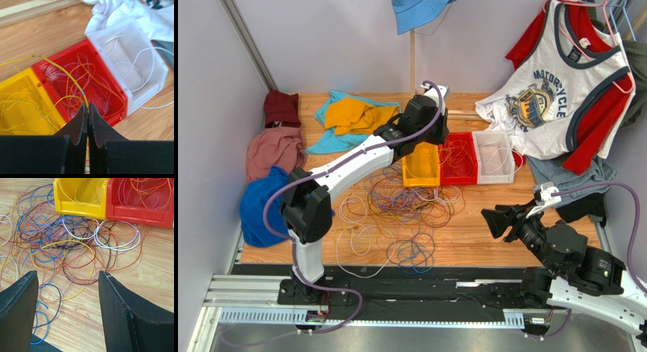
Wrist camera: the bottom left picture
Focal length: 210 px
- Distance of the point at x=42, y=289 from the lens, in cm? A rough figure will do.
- 43 centimetres, roughly.
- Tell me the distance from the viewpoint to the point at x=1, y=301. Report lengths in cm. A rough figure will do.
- It's 9 centimetres away.
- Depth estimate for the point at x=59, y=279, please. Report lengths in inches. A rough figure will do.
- Around 17 inches.
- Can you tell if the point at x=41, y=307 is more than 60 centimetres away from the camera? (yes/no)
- no
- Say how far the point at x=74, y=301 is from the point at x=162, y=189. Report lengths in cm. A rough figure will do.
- approx 28 centimetres
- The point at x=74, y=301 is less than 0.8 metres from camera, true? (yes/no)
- yes
